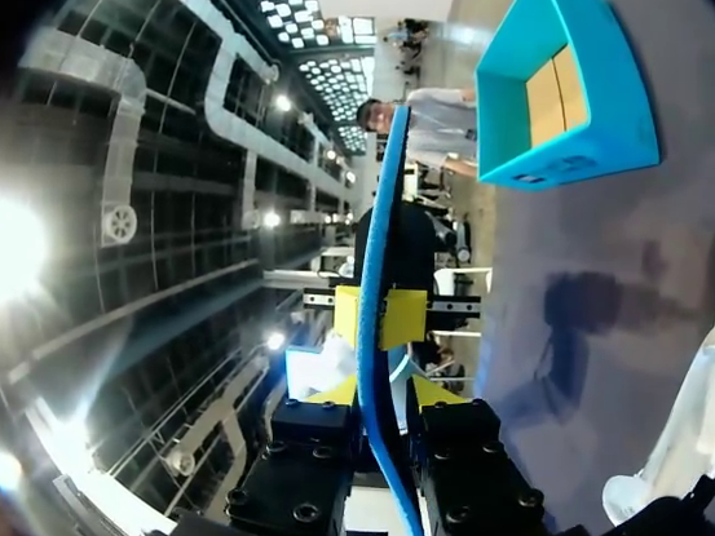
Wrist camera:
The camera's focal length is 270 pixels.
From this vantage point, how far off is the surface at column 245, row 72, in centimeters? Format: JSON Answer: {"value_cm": 453.0}
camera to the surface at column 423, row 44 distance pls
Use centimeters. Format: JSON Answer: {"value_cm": 480.7}
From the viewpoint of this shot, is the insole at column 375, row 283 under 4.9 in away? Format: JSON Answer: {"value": true}
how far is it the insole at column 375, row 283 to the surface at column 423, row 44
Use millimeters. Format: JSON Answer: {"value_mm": 7353}
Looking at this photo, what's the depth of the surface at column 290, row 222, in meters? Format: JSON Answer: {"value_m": 6.910}
